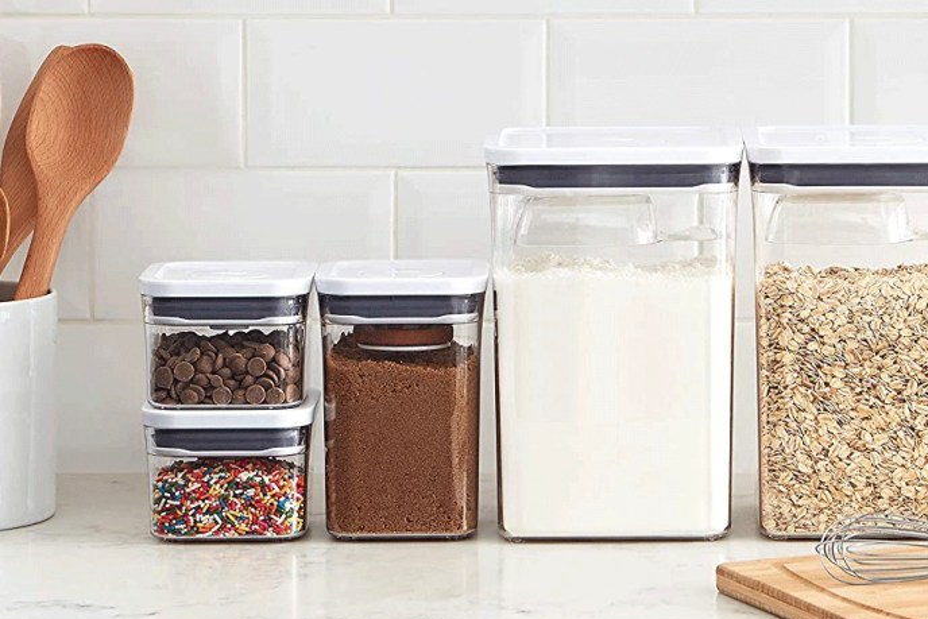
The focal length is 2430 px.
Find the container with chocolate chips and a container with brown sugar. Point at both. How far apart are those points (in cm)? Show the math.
Container with chocolate chips: at (225, 333), depth: about 149.9 cm
Container with brown sugar: at (402, 397), depth: about 147.7 cm
Difference in the image plane: about 11.8 cm
Depth difference = 149.9 - 147.7 = 2.2 cm
Total distance = sqrt(difference in the image plane^2 + depth difference^2) = sqrt(11.8^2 + 2.2^2) = 12.0 cm
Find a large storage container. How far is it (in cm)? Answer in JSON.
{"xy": [615, 331], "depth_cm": 146.4}
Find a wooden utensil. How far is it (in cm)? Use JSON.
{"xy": [73, 146], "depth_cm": 163.1}
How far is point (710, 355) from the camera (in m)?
1.47
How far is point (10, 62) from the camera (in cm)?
168.7
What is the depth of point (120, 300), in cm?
171.1
